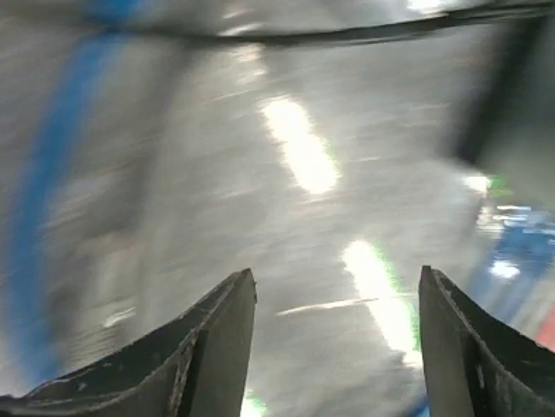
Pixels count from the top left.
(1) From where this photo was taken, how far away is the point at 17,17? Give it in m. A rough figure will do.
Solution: 0.15
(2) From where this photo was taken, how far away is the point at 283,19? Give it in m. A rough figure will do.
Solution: 0.19
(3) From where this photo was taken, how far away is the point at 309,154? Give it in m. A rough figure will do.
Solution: 0.21
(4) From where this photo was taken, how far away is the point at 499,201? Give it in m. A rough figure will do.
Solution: 0.28
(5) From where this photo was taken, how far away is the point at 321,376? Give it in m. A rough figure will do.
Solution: 0.26
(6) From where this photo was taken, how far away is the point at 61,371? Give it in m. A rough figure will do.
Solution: 0.20
